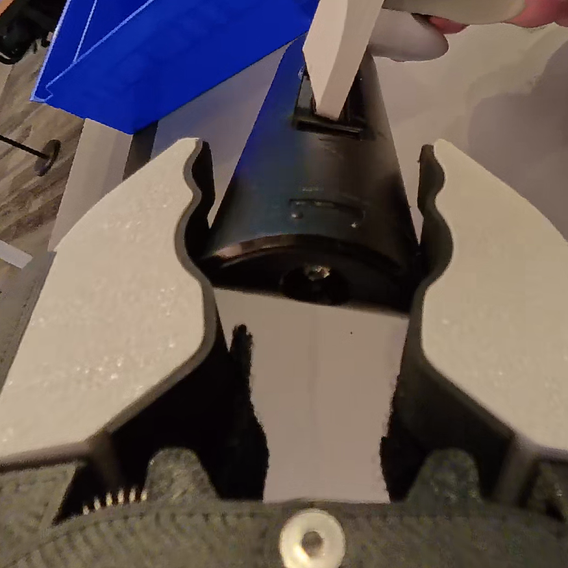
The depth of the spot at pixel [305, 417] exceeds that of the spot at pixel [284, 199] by 19 centimetres.
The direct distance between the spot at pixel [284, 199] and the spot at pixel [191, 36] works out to 35 centimetres.
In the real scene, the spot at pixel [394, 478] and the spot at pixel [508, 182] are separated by 14 centimetres, point to point.
